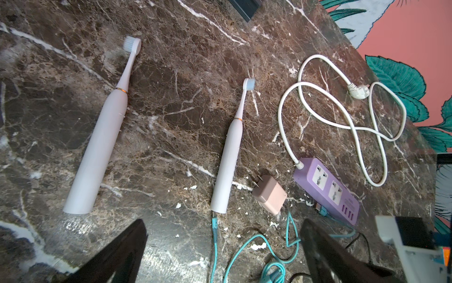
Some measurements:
Were the purple power strip moved across to the gripper's other side, would it appear right of the gripper in the image?
Answer:
No.
If this photo were flipped vertically, which side would the purple power strip be on, left or right?
Answer:
Right.
